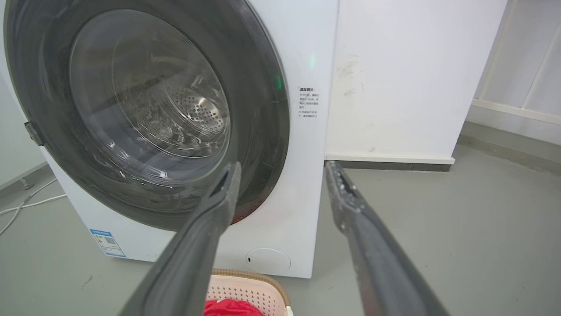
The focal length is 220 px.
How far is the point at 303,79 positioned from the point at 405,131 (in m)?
0.78

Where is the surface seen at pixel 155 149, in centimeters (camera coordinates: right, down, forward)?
(-26.9, -1.5, 46.4)

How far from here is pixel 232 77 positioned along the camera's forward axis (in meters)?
0.30

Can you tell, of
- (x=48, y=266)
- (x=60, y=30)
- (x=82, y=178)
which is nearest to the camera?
(x=60, y=30)

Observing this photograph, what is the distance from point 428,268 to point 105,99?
876 millimetres

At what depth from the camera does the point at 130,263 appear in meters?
0.63

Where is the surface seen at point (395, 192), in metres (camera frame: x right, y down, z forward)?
(0.469, 0.148, 0.859)

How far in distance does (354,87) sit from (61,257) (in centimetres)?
118.4

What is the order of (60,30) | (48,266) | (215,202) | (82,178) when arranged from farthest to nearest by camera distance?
(48,266)
(82,178)
(60,30)
(215,202)

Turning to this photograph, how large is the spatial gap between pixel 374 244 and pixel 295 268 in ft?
1.76

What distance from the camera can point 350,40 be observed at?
782 millimetres

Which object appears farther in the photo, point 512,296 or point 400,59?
point 400,59

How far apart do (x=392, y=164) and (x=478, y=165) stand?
0.42 m

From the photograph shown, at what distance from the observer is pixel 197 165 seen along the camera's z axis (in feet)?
1.44

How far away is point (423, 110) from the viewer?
33.97 inches

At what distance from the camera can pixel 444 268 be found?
57.4 centimetres

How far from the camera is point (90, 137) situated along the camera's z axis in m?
0.41

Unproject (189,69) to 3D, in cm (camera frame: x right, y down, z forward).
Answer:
(-16.0, -15.5, 38.2)

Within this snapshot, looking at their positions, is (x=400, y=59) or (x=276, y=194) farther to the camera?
(x=400, y=59)

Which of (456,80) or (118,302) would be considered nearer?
(118,302)

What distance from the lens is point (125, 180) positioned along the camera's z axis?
43.2 cm

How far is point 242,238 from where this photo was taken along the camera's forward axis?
19.91 inches

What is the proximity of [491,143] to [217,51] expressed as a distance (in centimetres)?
140.5
